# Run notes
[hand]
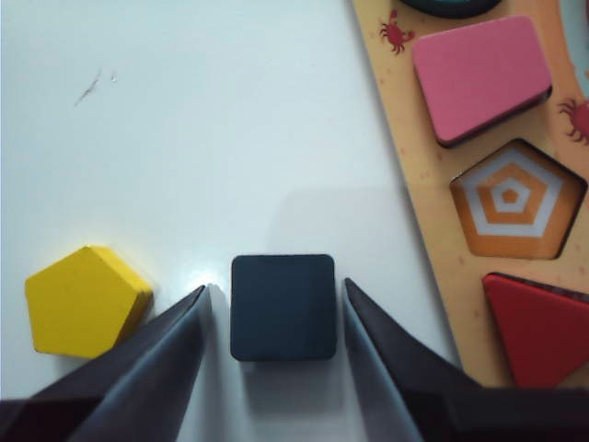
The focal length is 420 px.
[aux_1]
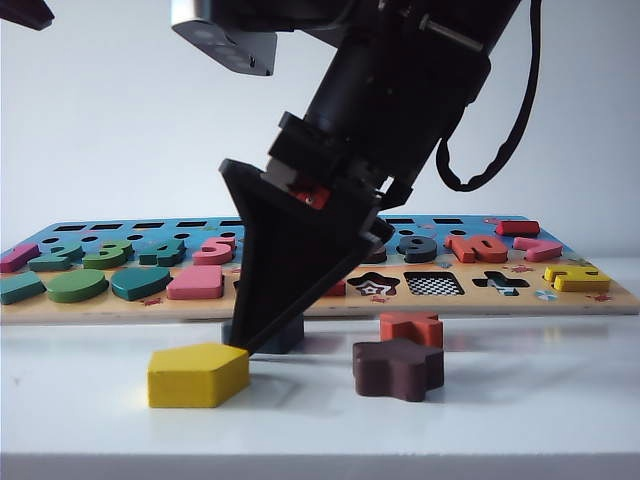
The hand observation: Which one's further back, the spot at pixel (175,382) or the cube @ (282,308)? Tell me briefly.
Farther: the cube @ (282,308)
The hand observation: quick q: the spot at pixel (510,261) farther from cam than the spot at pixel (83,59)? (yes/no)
No.
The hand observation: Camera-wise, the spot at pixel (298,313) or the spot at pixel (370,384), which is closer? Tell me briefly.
It looks like the spot at pixel (370,384) is nearer.
